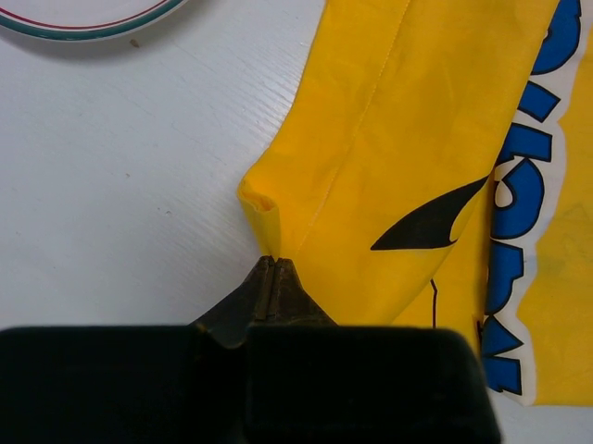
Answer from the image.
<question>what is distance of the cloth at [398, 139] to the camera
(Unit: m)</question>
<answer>around 0.207m</answer>
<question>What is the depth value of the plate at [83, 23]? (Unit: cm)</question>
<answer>around 21.8cm</answer>
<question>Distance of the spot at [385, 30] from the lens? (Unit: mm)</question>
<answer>around 210mm</answer>
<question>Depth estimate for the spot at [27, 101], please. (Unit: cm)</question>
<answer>around 22.2cm</answer>
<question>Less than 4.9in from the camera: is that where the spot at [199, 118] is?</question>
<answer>no</answer>
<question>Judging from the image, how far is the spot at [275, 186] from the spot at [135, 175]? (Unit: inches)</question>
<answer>around 3.4in</answer>
